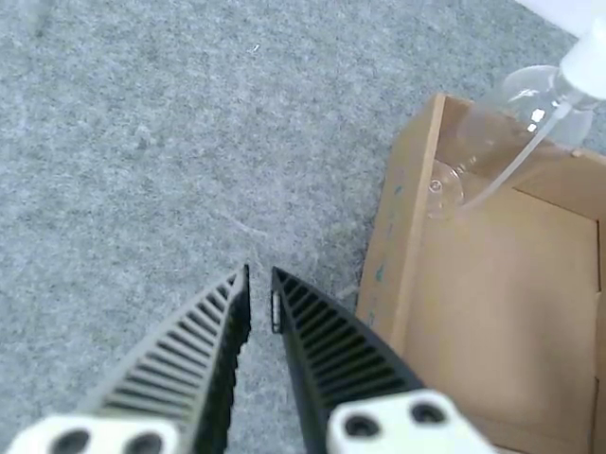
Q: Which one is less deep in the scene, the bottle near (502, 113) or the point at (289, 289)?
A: the point at (289, 289)
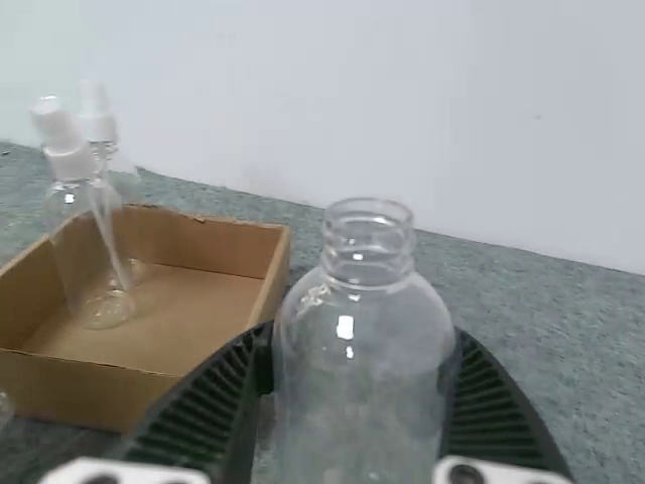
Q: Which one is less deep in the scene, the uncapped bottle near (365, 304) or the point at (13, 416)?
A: the uncapped bottle near (365, 304)
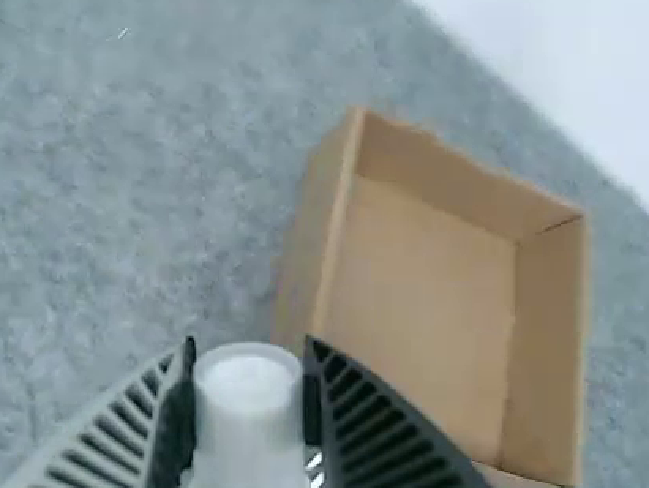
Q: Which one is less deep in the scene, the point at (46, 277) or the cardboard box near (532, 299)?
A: the point at (46, 277)
